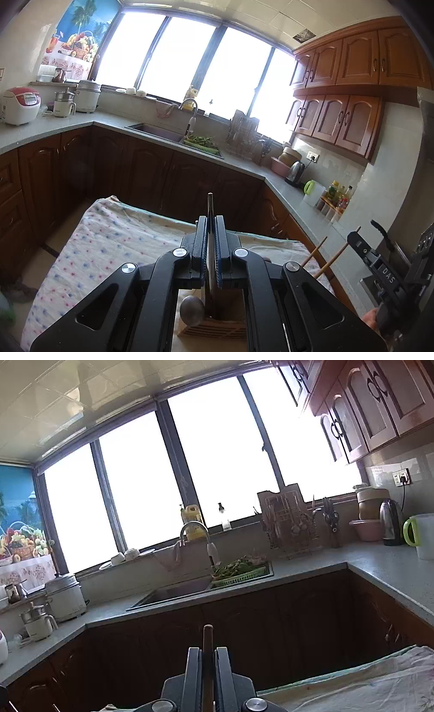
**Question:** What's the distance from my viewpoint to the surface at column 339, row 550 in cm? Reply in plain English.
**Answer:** Approximately 135 centimetres.

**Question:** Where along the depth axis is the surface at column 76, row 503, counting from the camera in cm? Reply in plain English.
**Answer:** About 209 centimetres from the camera.

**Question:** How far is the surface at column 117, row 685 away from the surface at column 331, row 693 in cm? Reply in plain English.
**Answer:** Around 137 centimetres.

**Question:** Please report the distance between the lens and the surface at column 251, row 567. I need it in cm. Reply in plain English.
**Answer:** It's about 135 centimetres away.

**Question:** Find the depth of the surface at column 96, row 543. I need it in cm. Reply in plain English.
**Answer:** 208 centimetres, roughly.

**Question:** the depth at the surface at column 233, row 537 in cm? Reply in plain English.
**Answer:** About 168 centimetres.

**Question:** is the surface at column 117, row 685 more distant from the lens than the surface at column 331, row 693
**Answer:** Yep.

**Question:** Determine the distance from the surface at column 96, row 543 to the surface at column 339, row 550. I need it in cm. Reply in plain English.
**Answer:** Somewhere around 185 centimetres.

